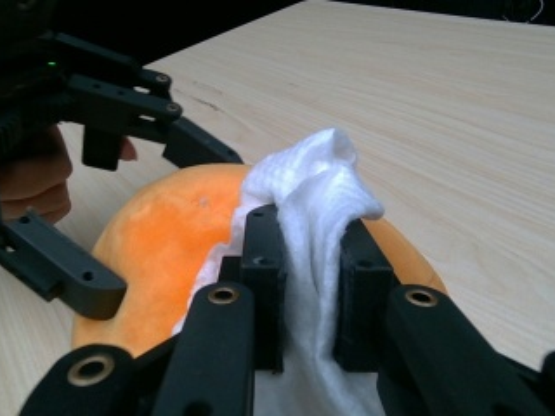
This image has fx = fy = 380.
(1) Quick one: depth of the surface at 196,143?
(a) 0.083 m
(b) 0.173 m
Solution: (b)
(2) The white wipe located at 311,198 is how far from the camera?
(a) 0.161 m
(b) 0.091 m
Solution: (b)
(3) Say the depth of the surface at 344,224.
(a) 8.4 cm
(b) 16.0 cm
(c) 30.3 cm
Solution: (a)
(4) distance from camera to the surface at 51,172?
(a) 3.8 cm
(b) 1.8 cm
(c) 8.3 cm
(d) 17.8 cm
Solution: (d)
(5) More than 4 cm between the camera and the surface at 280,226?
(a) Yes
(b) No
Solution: (a)
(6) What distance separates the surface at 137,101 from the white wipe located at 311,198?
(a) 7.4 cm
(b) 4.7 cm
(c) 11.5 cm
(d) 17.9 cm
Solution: (c)
